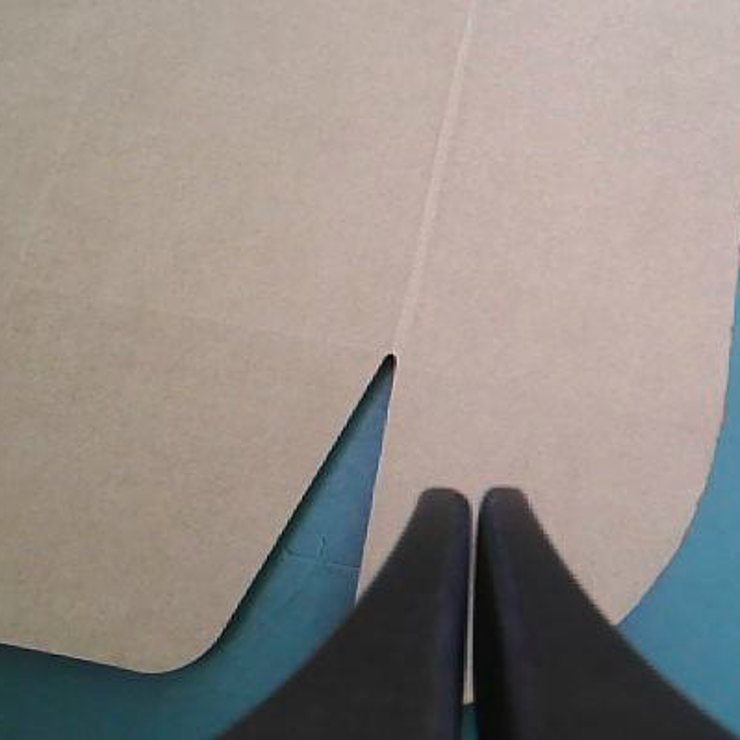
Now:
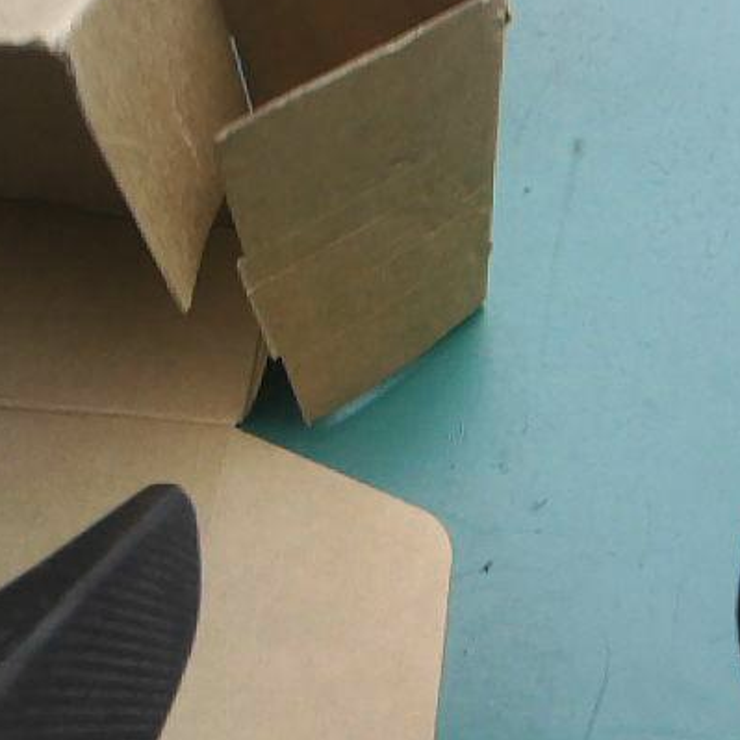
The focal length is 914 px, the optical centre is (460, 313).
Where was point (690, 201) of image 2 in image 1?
out of view
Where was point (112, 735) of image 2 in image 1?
on the gripper
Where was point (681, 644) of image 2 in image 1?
out of view
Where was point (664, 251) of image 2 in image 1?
out of view
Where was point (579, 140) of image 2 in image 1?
out of view
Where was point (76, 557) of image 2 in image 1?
on the gripper
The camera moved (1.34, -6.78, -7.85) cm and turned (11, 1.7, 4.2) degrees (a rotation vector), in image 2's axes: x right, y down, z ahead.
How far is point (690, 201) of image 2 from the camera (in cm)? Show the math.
Same point in image 1: out of view, so can't triangulate
Depth ≈ 45.2 cm
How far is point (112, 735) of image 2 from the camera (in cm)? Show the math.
Same point in image 1: it moves with the camera, so can't triangulate
Depth ≈ 9.7 cm
